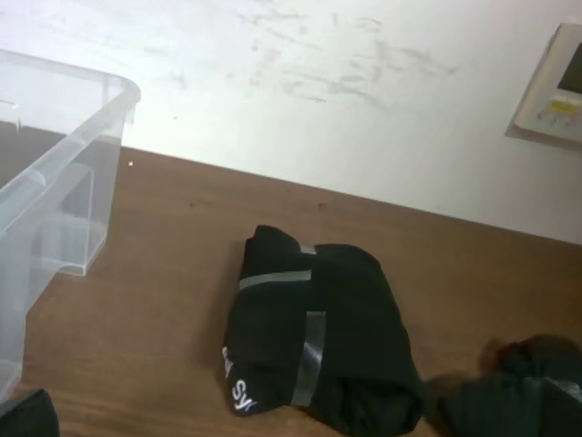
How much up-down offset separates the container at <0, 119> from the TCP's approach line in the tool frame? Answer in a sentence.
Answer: In the end effector frame, the vertical misalignment between the approach axis and the container at <0, 119> is 0.7 centimetres up.
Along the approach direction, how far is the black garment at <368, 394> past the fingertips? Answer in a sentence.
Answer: Counting only the direction the gripper points, the black garment at <368, 394> is ahead of the jaw tips by 15.0 centimetres.
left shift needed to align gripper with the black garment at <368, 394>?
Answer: no
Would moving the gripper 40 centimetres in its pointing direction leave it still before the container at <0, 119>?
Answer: no
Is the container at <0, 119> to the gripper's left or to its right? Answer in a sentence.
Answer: For alignment with the container at <0, 119>, the direction of travel is left.
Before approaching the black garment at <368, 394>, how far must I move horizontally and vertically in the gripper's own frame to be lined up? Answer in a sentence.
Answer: The sideways and vertical offset from the gripper's axis to the black garment at <368, 394> is 5.6 centimetres right and 13.2 centimetres down.
